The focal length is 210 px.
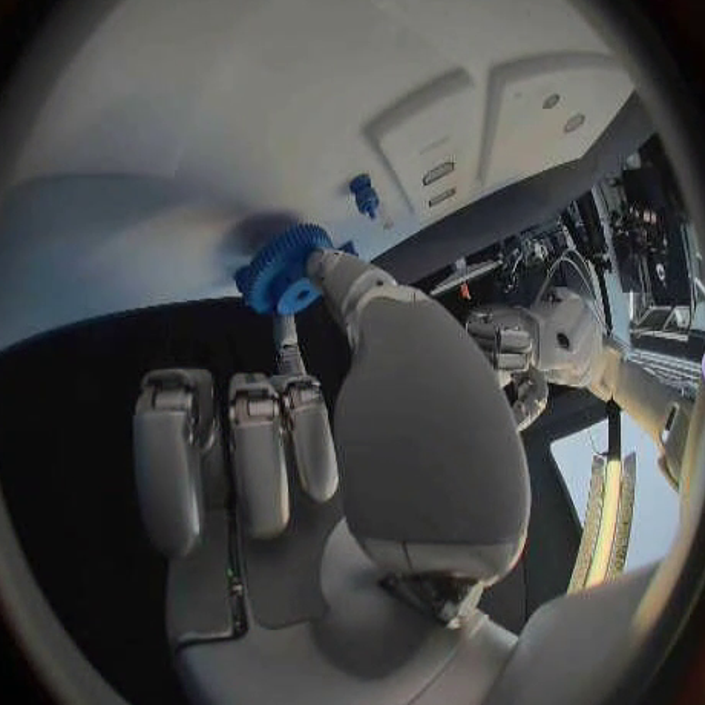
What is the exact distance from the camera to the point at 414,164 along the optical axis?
97mm

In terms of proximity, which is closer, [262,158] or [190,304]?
[262,158]

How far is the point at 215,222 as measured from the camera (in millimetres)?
84

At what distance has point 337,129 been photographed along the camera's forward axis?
2.71 inches

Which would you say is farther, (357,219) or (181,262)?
(357,219)

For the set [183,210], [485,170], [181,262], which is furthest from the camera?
[485,170]

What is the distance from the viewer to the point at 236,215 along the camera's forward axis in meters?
0.089

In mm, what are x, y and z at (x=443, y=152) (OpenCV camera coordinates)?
(54, -92, 91)

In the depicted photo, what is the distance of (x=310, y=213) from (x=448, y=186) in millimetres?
104

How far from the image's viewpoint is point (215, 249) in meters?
0.102

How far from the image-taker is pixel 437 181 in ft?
0.390

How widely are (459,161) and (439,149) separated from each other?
2.8 centimetres

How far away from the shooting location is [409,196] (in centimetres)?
12.9

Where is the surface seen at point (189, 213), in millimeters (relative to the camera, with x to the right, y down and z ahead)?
(-75, -52, 68)

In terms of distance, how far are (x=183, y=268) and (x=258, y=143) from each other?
8.4cm

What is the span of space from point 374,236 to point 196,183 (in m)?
0.167

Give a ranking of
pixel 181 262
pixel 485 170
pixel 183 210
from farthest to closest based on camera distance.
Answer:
pixel 485 170 → pixel 181 262 → pixel 183 210

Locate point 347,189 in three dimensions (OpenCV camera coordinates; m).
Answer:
(-0.002, -0.080, 0.112)

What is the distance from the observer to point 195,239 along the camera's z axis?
85 mm

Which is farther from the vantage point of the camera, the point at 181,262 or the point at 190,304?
the point at 190,304

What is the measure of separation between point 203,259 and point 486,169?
20.9 cm

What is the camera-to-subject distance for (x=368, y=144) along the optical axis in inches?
3.27

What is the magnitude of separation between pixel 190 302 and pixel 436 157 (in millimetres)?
196
